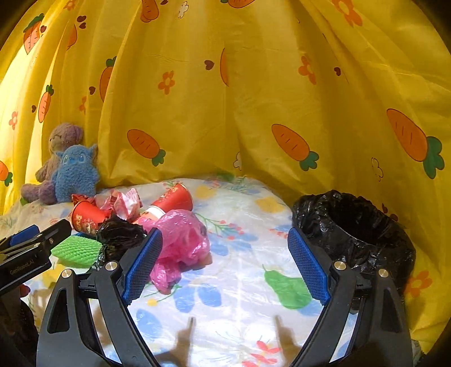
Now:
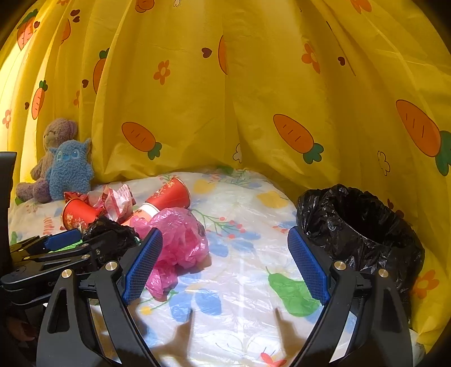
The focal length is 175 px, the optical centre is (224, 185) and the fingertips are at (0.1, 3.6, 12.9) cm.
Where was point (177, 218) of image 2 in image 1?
[182, 219]
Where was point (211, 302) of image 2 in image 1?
[212, 295]
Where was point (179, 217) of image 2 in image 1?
[184, 218]
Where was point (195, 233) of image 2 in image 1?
[198, 233]
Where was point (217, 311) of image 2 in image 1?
[217, 303]
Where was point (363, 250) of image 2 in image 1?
[353, 250]
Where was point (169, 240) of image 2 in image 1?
[174, 239]
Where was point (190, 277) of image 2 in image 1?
[193, 273]
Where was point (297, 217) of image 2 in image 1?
[292, 221]
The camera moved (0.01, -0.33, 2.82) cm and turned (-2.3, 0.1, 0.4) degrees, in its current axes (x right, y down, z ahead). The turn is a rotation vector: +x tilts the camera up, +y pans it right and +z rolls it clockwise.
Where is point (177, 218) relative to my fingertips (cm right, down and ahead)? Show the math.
Match in image 1: (182, 219)
Lens distortion: small
Without the rotation = (182, 219) rotated by (2.3, -0.1, -0.4) degrees = (182, 212)
Parallax in y = 212 - 218 = -6 px, too small to triangulate
Estimated depth ≈ 19.0 cm
Right of the camera ≈ -5.3 cm
Down from the camera ≈ 3.8 cm
Offset = (right, down, depth) - fingertips = (-5.3, 3.8, 19.0) - (0.1, 3.6, 12.9) = (-5.4, 0.2, 6.1) cm
Would closing now pinch that exact spot? no
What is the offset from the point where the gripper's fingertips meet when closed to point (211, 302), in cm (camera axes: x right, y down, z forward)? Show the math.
Match in image 1: (212, 295)
Lens distortion: too large to triangulate
Estimated depth ≈ 17.8 cm
Right of the camera ≈ -1.6 cm
Down from the camera ≈ 14.3 cm
Offset = (right, down, depth) - fingertips = (-1.6, 14.3, 17.8) - (0.1, 3.6, 12.9) = (-1.7, 10.7, 4.9) cm
Would closing now pinch that exact spot? no
